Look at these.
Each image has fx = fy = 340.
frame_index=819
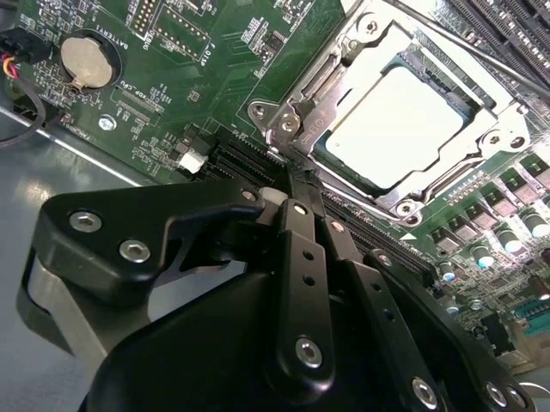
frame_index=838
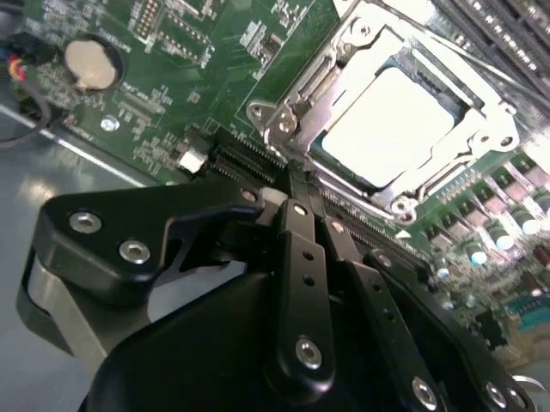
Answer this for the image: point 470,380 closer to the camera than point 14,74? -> yes
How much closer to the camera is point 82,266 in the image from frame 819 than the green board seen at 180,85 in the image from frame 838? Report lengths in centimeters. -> 7.9 centimetres
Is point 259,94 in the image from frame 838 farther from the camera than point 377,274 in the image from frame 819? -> yes
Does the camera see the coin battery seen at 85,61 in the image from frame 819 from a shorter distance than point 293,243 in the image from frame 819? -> no
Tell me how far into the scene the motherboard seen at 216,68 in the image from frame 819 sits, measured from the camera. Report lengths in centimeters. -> 13.5 centimetres
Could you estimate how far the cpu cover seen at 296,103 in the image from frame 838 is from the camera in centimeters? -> 14.0 centimetres
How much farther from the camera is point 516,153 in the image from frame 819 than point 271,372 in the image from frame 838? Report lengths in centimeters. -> 8.5 centimetres
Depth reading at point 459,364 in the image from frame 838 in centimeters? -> 8.3 centimetres
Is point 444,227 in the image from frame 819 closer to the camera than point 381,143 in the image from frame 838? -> no
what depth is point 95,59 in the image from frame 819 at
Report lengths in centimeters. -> 13.1 centimetres
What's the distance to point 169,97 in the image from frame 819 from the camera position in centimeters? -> 14.4 centimetres
